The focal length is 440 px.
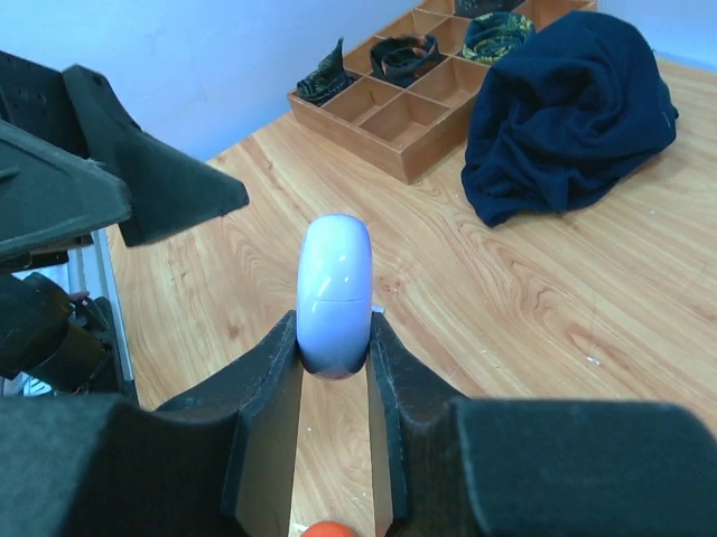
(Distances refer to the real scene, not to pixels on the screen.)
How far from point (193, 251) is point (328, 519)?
1.219 ft

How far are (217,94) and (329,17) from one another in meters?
0.216

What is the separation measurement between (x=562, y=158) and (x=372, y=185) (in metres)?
0.218

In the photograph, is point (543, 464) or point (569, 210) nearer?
point (543, 464)

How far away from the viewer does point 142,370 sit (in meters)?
0.460

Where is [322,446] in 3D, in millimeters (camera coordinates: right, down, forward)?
(-27, 147, 351)

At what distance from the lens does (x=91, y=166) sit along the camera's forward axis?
0.133m

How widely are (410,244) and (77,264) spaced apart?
0.482 metres

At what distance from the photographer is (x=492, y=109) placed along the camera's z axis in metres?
0.446

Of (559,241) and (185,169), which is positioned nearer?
(185,169)

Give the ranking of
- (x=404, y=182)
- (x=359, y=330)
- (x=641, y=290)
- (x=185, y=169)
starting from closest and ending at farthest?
(x=359, y=330) → (x=185, y=169) → (x=641, y=290) → (x=404, y=182)

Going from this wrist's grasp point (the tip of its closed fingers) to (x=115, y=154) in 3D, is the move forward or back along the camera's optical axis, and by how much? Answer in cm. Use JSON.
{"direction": "forward", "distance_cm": 7.8}

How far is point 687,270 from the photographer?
1.148 feet

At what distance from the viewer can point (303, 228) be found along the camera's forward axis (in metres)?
0.523

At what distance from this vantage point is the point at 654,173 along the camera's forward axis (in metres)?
0.418

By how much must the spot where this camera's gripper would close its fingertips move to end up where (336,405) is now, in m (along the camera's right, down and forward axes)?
(-0.009, 0.099, 0.221)

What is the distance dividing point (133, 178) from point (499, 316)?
29.6 cm

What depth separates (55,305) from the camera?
395 millimetres

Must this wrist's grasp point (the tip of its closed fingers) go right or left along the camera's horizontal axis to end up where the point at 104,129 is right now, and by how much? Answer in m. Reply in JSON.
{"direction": "left", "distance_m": 0.125}

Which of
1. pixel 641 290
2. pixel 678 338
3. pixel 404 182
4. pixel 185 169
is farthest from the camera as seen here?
pixel 404 182

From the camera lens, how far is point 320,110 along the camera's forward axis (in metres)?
0.587

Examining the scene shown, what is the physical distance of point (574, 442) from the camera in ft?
0.106

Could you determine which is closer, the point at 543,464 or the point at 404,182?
the point at 543,464

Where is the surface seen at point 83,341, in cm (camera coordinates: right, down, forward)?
(-27.7, 7.8, 44.0)

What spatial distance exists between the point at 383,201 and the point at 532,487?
0.487 meters

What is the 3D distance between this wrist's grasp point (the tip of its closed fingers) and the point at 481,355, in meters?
0.243

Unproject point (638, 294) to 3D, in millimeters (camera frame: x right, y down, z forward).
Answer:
(229, 24, 350)
